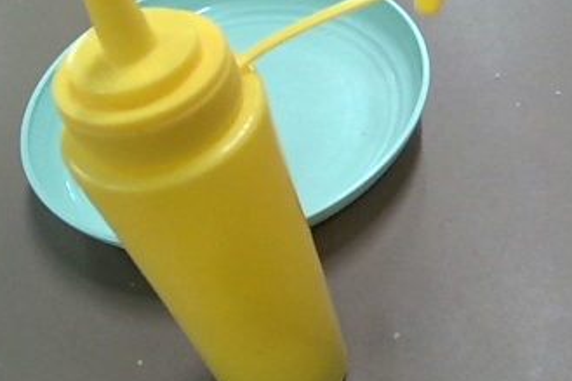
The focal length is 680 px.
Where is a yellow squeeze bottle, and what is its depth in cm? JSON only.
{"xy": [169, 145], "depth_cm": 13.4}
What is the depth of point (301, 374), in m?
0.216
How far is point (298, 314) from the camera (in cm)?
19.7
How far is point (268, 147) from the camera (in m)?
0.155
